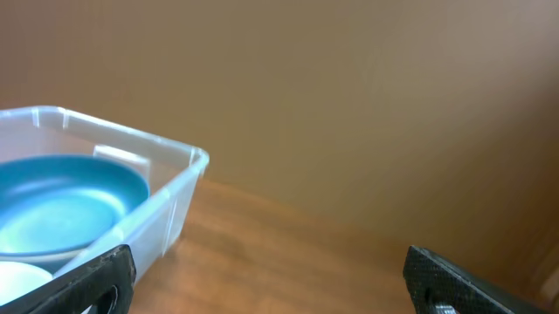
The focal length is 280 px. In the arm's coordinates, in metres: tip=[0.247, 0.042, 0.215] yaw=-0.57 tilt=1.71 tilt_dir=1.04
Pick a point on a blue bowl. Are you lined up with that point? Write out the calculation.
Blue bowl: at (71, 193)
Where the gripper would land if lowered vertically: below the picture
Gap right in the picture ≈ -0.259 m
Gap up in the picture ≈ 0.295 m
Picture right, in the arm's axes = (cos(yaw), sin(yaw)) = (cos(-0.57), sin(-0.57)) = (0.842, -0.540)
Picture up, in the arm's axes = (-sin(yaw), cos(yaw)) = (0.540, 0.842)
Move = gap right × picture right + gap up × picture up = -0.259 × (0.842, -0.540) + 0.295 × (0.540, 0.842) = (-0.059, 0.388) m
Goal = tip + move = (0.247, 0.042) + (-0.059, 0.388) = (0.188, 0.430) m
Distance to move = √((-0.059)² + 0.388²) = 0.392 m
Lined up (within 0.02 m)? 0.392 ≥ 0.02, so no
